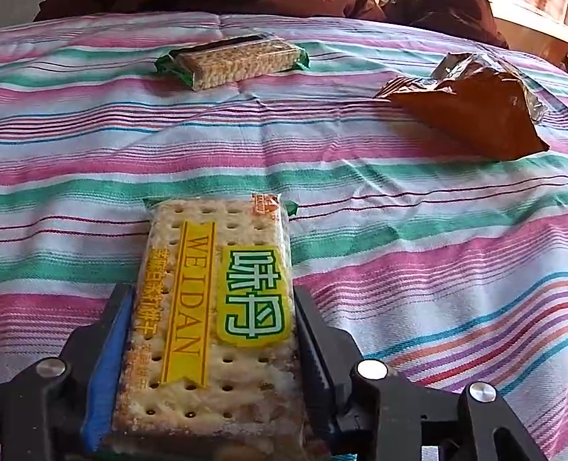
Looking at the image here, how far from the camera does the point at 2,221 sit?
0.450ft

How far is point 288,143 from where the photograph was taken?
0.210 meters

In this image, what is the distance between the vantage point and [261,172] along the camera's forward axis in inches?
7.42

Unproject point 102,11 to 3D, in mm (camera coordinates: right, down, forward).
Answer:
(-213, -267, 378)

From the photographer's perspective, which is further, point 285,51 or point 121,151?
point 285,51

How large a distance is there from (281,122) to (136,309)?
6.15 inches

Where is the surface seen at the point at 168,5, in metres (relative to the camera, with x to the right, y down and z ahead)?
(-0.119, -0.246, 0.358)

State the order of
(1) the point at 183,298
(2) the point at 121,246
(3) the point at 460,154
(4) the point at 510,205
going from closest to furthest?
(1) the point at 183,298 → (2) the point at 121,246 → (4) the point at 510,205 → (3) the point at 460,154

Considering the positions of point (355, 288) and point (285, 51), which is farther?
point (285, 51)

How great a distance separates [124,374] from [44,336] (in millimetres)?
42

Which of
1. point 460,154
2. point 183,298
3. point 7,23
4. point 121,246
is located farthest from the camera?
point 7,23

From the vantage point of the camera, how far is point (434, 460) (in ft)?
0.320

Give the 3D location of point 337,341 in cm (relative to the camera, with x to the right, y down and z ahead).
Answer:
(1.4, 2.8, 9.5)

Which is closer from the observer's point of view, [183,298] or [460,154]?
[183,298]

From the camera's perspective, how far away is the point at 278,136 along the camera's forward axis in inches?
8.42

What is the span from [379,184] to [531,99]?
160 mm

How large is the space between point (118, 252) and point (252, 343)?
0.071 metres

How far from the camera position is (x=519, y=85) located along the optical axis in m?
0.197

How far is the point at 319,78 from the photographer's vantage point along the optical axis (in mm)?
280

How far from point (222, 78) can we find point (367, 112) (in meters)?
0.102

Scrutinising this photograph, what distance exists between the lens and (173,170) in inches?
7.07

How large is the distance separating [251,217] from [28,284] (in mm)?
86

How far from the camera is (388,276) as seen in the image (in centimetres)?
14.9
